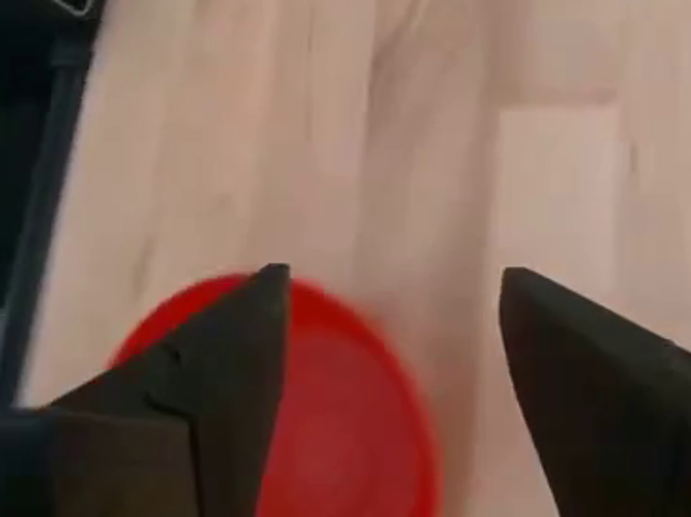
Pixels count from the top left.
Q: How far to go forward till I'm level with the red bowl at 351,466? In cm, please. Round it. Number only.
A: 7
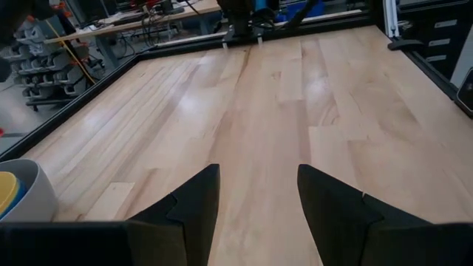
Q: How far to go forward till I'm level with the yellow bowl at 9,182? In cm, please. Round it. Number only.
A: 16
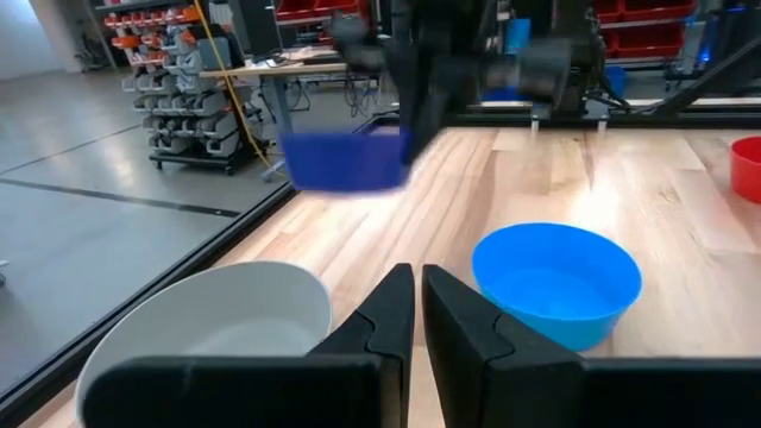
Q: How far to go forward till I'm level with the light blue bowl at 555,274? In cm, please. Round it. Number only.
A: 22
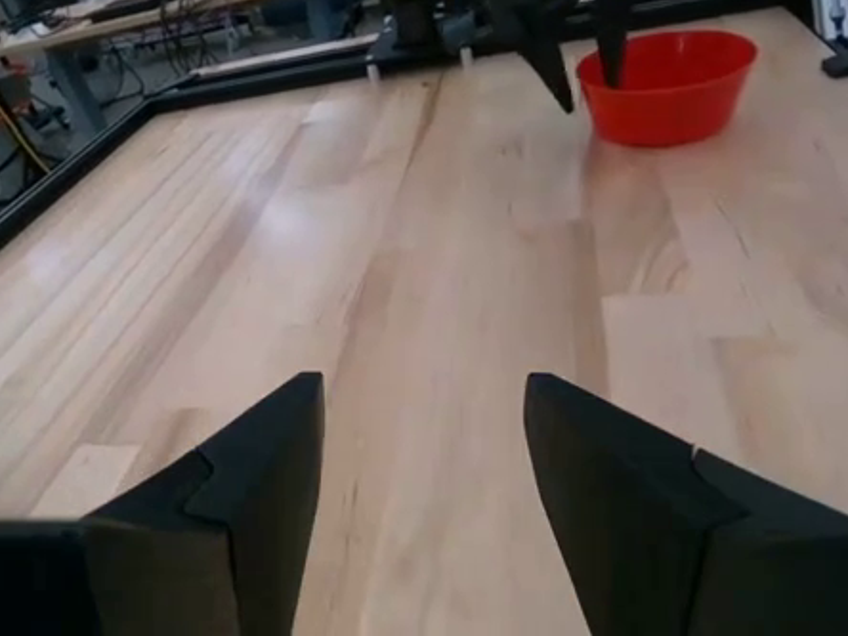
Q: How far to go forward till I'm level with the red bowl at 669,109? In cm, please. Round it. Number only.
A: 35
